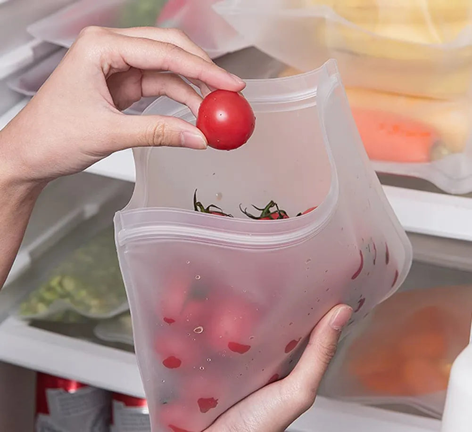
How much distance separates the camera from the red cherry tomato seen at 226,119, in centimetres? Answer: 49.8
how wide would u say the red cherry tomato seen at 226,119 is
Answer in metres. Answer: 0.029
